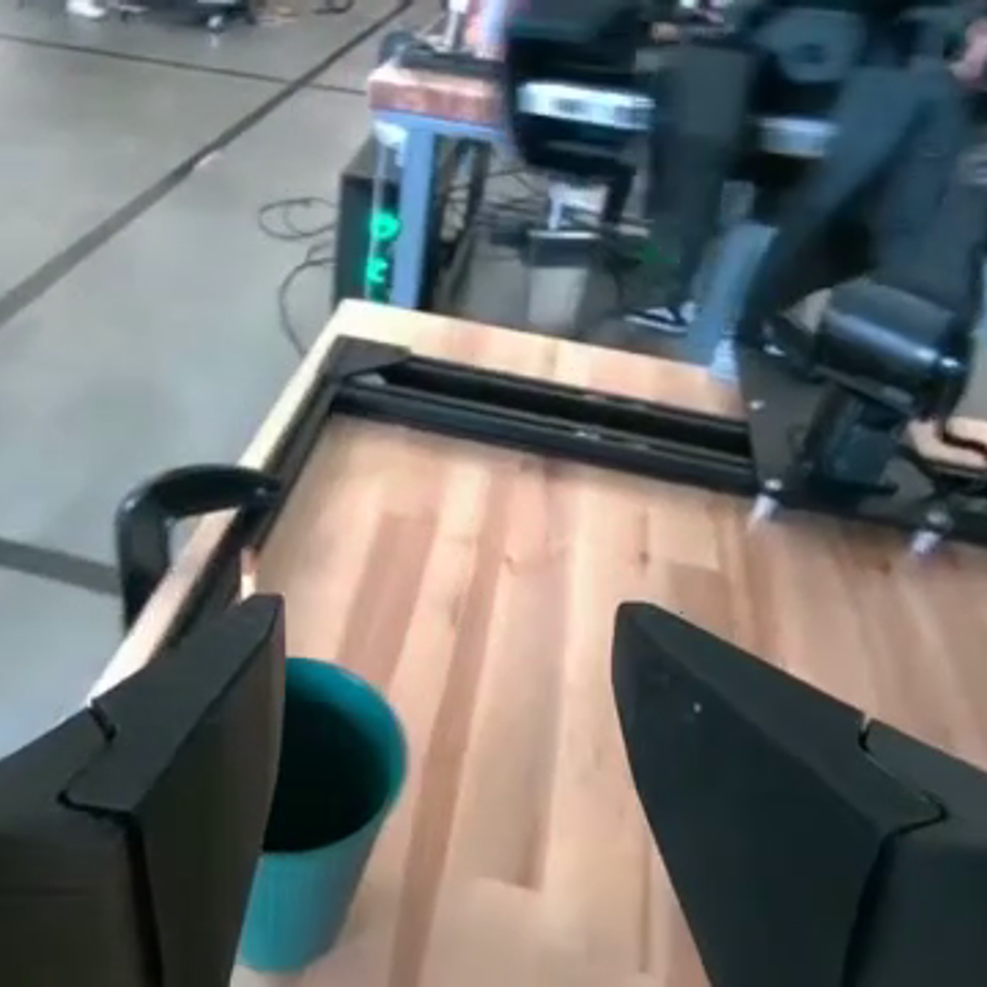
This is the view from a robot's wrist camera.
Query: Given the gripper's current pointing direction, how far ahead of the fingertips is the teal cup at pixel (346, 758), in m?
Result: 0.183 metres
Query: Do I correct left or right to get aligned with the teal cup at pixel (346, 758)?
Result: left
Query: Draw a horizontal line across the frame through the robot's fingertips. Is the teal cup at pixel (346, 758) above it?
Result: no
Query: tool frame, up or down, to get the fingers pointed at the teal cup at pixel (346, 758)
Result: down
